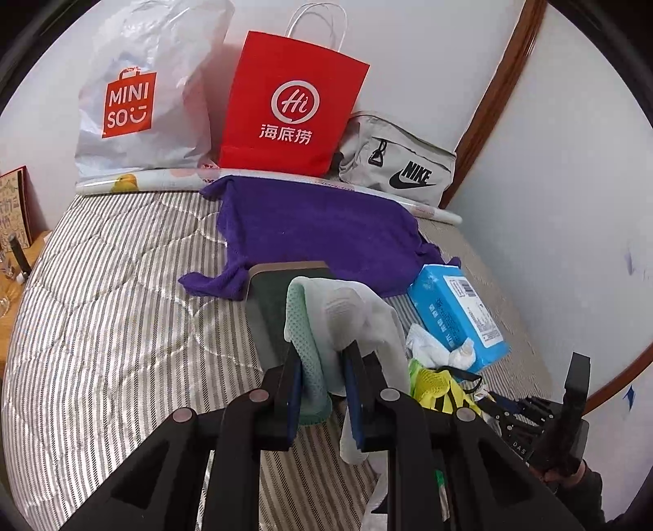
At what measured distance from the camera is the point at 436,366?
252 millimetres

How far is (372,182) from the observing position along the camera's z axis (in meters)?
0.502

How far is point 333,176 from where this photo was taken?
0.550 metres

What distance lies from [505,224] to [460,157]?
27.0cm

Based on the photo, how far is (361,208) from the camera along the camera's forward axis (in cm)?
44.9

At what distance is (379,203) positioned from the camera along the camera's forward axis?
463 mm

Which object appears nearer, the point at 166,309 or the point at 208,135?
the point at 166,309

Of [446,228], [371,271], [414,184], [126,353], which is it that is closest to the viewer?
[126,353]

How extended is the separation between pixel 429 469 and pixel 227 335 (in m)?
0.214

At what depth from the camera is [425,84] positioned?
0.471 meters

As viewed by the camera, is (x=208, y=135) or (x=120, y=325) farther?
(x=208, y=135)

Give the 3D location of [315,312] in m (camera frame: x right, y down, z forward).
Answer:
(-0.003, 0.013, 0.114)

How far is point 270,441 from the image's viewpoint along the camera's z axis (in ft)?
0.207

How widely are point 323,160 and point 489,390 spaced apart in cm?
51.0

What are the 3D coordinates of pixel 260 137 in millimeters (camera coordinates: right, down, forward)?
(-111, -262, 387)

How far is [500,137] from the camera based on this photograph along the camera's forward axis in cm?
55.0

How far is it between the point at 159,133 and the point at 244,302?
0.933ft

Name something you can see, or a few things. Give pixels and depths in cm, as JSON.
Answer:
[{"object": "purple towel", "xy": [322, 228], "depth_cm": 38.0}]
